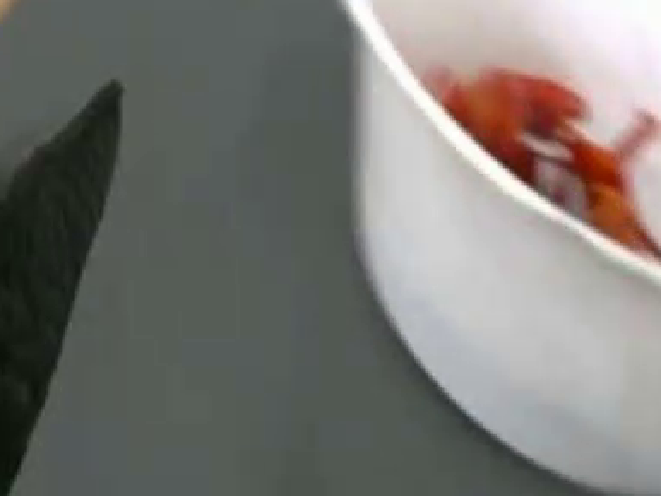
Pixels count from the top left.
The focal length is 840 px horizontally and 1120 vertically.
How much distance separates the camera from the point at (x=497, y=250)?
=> Approx. 25.1 cm.
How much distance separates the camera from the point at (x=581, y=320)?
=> Approx. 24.9 cm.
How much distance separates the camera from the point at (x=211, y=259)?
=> Approx. 33.1 cm.
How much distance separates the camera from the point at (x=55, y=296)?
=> Approx. 11.0 cm.
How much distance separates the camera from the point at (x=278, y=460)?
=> Approx. 28.6 cm.
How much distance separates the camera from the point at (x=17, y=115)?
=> Approx. 35.9 cm.
